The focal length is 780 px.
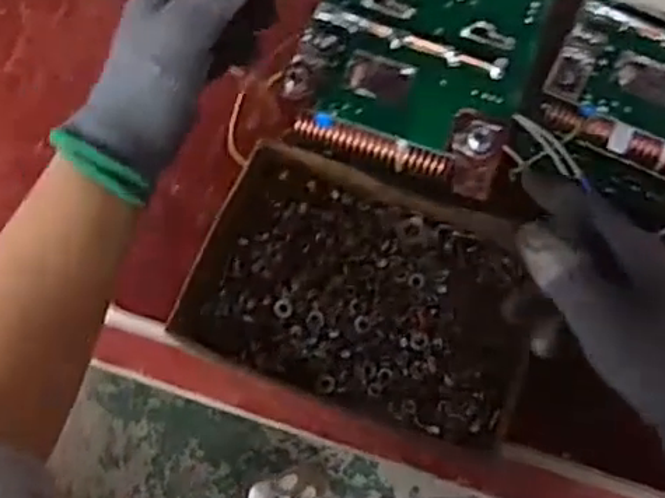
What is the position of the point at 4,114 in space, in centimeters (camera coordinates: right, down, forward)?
(-23.9, -9.9, 58.2)

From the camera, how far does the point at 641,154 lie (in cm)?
44.3

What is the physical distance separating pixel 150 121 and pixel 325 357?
0.182 m

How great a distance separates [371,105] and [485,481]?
24.78 inches

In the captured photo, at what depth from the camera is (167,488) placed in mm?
1386

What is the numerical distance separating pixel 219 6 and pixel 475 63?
0.459 ft

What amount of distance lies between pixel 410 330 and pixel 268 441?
1.014m

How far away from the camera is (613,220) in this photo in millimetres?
392

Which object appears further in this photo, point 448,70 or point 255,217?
point 255,217

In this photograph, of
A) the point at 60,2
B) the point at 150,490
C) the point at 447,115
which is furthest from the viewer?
the point at 150,490

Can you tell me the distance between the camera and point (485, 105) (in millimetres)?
418

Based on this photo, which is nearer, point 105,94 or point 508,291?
point 105,94

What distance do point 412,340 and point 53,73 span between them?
33.3 centimetres

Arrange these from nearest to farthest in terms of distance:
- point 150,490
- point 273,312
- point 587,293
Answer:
point 587,293, point 273,312, point 150,490

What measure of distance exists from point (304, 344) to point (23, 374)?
0.164m

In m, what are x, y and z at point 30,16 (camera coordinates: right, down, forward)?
(-0.229, -0.176, 0.603)

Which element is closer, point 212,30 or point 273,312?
point 212,30

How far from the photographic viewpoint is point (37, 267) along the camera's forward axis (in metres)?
0.414

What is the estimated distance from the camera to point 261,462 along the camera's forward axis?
4.740ft

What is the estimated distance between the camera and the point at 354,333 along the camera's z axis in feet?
1.660

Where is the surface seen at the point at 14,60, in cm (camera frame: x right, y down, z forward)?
(-23.6, -14.0, 59.4)

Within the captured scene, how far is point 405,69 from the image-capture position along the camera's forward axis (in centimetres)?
42.3

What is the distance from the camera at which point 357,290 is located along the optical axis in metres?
0.512
